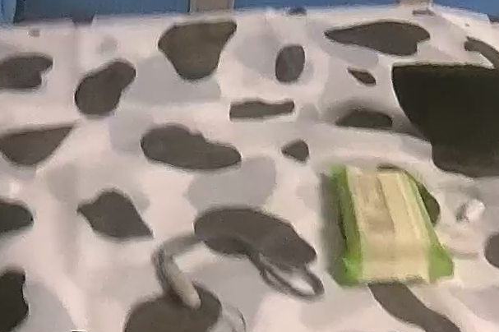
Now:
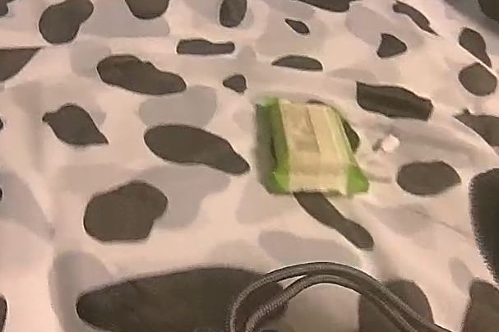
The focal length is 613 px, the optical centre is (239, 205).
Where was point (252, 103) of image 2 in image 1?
[316, 174]
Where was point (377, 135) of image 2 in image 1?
[459, 200]
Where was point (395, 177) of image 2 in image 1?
[483, 252]
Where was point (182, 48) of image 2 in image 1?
[236, 113]
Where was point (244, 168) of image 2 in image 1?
[309, 255]
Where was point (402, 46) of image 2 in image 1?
hidden
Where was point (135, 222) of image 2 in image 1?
out of view
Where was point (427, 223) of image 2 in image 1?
out of view
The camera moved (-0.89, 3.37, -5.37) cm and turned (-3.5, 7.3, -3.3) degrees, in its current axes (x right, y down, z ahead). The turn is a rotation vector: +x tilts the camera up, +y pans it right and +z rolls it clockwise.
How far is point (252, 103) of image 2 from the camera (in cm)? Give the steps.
In image 1: (316, 174)
Lens distortion: small
With the camera's turn undone = (316, 174) rotated by (3.5, -7.3, 3.3) degrees = (240, 139)
Disparity in y = 139 − 103 = 36 px
Pixels from centre = 139 − 205 = -66 px
Depth = (focal length × move down − pixels from centre × move ahead) / disparity = (613 × 3.37 − (-66) × (-5.37)) / 36 = (2065.81 − 354.42) / 36 = 1711.39 / 36 = 47.5 cm
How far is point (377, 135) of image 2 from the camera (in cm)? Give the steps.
In image 1: (459, 200)
Lens distortion: too large to triangulate
Estimated depth ≈ 47.5 cm
